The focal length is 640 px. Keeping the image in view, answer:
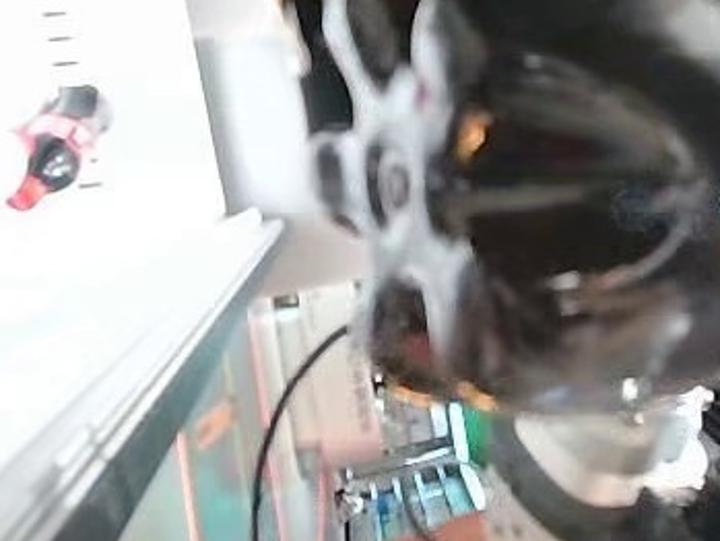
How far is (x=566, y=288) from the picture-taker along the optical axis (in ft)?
0.240

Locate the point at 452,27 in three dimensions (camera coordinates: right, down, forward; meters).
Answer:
(0.010, -0.027, 0.070)

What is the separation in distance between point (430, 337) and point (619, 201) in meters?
0.029

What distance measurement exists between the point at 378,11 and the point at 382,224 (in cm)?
2.7

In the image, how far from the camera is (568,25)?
0.068 metres

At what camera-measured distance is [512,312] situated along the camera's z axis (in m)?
0.075

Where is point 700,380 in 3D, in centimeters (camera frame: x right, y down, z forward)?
(4.1, 1.4, 7.2)

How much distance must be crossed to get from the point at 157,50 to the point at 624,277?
2.373 feet

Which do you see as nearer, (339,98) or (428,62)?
(428,62)

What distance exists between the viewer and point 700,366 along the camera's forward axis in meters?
0.071

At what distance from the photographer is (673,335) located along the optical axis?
7.0cm

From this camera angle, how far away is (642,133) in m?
0.066

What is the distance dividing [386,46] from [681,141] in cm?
3.8

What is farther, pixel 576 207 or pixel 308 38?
pixel 308 38

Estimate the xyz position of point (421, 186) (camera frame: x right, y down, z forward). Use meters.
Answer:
(0.007, -0.010, 0.077)

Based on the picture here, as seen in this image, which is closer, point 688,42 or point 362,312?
point 688,42

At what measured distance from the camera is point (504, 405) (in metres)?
0.079

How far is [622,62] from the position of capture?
0.067 meters

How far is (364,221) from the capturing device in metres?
0.090

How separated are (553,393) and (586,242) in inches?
0.76
